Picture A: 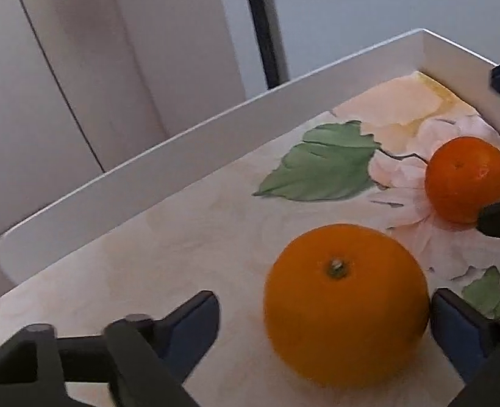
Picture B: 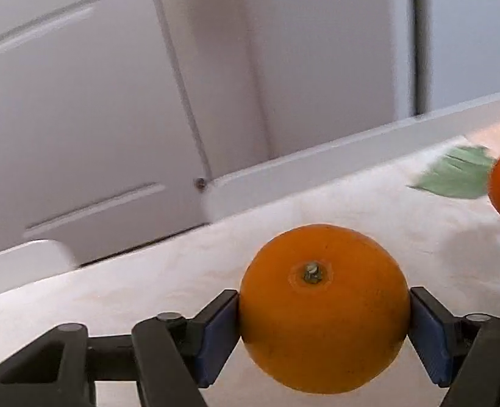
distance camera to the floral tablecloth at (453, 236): 26.2 centimeters
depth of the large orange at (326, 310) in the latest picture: 12.0 centimeters
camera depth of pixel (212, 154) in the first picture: 23.8 centimeters
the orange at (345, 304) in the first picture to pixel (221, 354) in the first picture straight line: 6.7 centimeters
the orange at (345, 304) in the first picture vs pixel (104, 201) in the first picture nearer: the orange at (345, 304) in the first picture
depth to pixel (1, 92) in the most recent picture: 104.0 centimeters
